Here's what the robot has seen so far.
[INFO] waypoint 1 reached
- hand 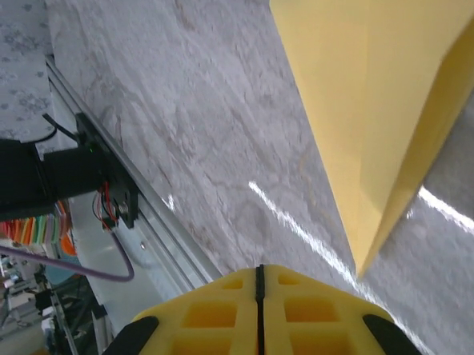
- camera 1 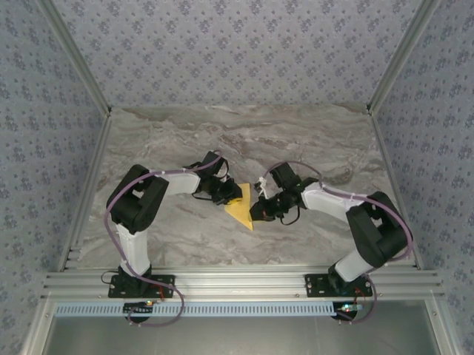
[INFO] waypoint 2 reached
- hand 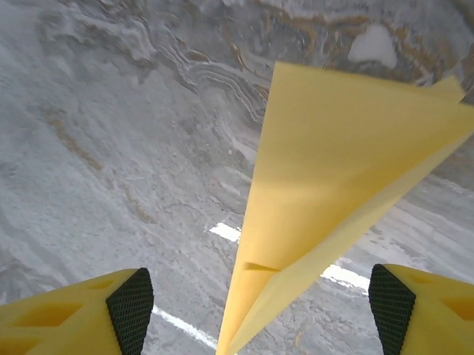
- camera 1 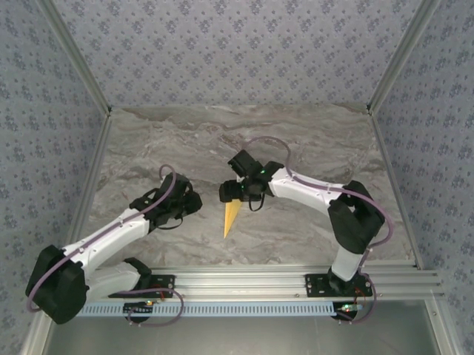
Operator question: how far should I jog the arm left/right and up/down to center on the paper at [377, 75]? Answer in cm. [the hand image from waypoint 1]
4.2 to the right, 5.3 up
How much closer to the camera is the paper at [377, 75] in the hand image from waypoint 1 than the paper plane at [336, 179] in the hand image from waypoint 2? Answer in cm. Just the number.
4.1
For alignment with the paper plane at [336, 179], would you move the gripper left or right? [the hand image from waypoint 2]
right
